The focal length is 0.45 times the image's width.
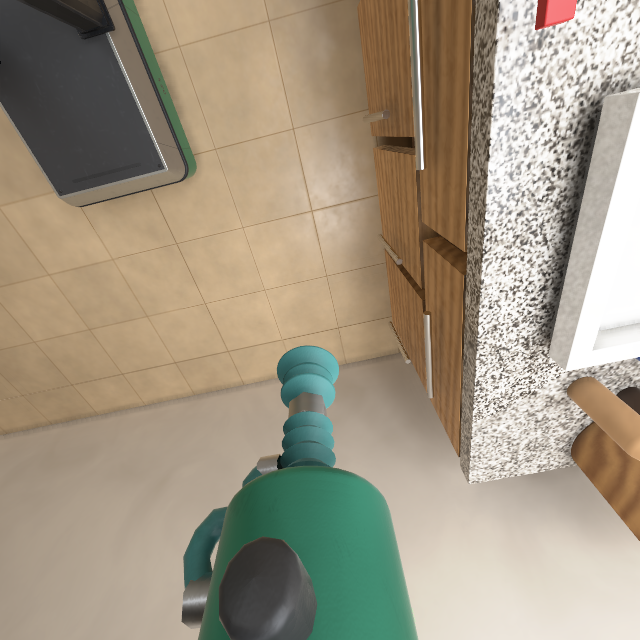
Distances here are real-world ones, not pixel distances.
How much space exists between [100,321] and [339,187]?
4.548 ft

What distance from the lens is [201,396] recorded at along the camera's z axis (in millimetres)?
1868

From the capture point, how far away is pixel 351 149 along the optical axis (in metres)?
1.252

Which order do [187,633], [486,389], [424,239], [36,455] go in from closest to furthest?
[486,389] → [424,239] → [187,633] → [36,455]

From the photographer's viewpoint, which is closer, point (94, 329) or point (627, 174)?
point (627, 174)

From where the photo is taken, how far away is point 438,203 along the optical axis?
0.683 meters

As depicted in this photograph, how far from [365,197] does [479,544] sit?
134.1cm

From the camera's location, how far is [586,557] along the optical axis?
88.7 cm

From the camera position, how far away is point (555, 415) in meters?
0.771

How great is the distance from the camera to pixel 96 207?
1.312 meters

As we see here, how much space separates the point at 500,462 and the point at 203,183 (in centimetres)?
145.9

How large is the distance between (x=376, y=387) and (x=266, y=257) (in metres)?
0.873

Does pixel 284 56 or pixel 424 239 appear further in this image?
pixel 284 56

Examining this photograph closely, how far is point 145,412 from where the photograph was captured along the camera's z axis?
1.857 metres

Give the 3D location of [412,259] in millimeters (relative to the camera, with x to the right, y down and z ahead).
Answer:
(299, -196, 989)

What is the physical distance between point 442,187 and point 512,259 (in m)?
0.215

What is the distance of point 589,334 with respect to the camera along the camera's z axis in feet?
1.772

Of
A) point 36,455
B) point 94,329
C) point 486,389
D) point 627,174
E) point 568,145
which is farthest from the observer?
point 36,455

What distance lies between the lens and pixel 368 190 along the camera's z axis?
4.385 ft

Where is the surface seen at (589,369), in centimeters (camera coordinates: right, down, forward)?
(61.2, 11.2, 69.5)

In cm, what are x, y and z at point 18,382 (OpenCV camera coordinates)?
(-174.5, 36.2, 177.2)

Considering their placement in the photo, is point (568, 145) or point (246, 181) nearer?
point (568, 145)

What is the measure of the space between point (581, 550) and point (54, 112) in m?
2.057
